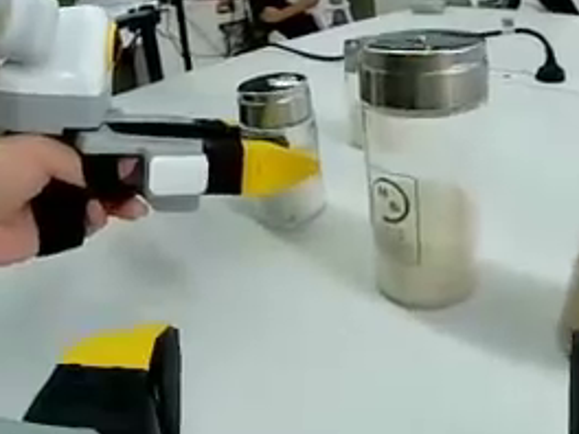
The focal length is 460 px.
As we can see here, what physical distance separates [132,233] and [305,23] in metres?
2.143

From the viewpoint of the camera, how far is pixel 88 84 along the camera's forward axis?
21.0 centimetres

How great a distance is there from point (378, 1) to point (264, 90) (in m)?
3.420

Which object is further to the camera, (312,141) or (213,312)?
(312,141)

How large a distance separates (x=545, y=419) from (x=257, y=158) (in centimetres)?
18.4

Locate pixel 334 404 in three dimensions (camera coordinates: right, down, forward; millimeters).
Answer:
(15, 76, 176)

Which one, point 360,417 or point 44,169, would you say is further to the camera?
point 44,169

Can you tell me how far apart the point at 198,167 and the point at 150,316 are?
0.276ft

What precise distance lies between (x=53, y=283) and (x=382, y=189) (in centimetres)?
21.7

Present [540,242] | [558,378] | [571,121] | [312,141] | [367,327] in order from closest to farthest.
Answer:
[558,378], [367,327], [540,242], [312,141], [571,121]

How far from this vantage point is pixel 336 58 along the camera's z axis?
0.666 meters

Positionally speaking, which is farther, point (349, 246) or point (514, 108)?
point (514, 108)

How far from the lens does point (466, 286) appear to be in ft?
0.678

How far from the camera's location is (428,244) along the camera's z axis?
0.630 feet

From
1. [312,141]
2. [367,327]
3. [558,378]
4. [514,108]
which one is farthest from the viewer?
[514,108]

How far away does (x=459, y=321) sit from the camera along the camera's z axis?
0.656 feet

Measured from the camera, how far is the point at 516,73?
508 mm

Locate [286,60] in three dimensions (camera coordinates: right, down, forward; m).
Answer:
(-0.009, -0.250, 0.715)

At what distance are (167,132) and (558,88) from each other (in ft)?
1.371

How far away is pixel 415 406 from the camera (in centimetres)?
16.7

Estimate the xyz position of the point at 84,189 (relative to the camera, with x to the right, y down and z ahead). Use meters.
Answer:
(-0.110, -0.010, 0.231)

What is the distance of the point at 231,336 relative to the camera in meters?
0.219

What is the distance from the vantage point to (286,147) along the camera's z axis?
26.3 centimetres
